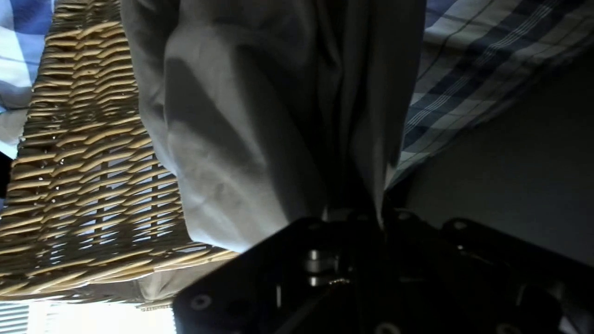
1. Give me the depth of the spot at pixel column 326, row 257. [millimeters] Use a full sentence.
The distance from the camera to the spot at pixel column 326, row 257 is 122 mm.
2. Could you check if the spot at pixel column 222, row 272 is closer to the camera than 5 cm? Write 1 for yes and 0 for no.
0
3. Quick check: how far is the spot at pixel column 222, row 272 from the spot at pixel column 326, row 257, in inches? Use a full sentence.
In the real scene, the spot at pixel column 222, row 272 and the spot at pixel column 326, row 257 are separated by 1.6 in, point to point.
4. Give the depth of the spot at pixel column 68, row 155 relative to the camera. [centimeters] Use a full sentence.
The spot at pixel column 68, row 155 is at a depth of 33.9 cm.
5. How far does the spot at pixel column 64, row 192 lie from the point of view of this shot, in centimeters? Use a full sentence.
The distance from the camera to the spot at pixel column 64, row 192 is 32.0 cm.
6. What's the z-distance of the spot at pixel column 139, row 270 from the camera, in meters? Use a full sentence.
The spot at pixel column 139, row 270 is at a depth of 0.280 m.
